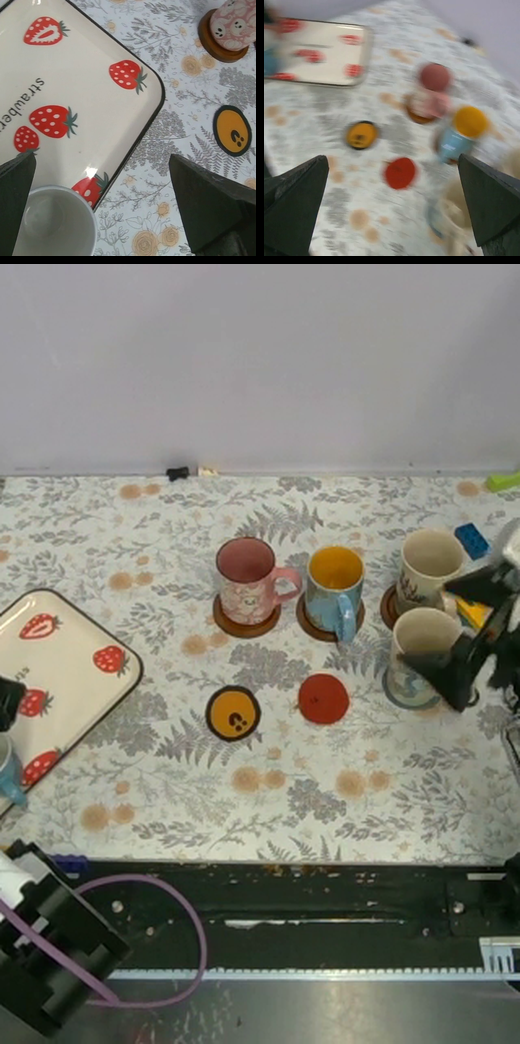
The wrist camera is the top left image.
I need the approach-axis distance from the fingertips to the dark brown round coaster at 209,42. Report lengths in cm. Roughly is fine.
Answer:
31 cm along the approach axis.
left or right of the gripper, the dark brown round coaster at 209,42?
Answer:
Looks like right.
